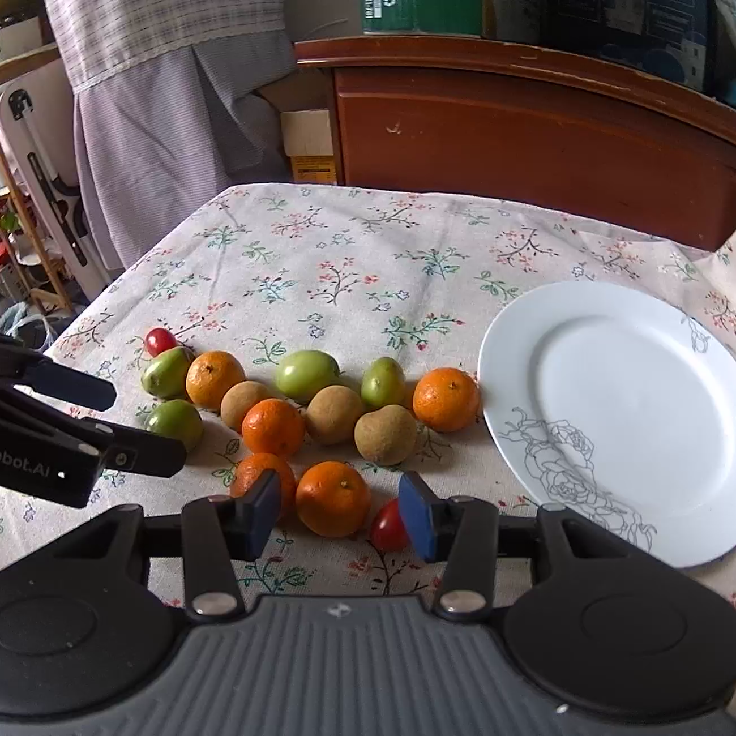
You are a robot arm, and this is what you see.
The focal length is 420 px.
[request] A robot computes the horizontal offset from the fruit at (332, 494) to the orange at (445, 399) in image pixels, with x increasing rightward. Is that offset negative or positive?
[reply] positive
[request] If the wrist rolled 180 degrees so the camera is upside down, would the orange at (445, 399) show up to the left or right of the fruit at (332, 494)?
[reply] left
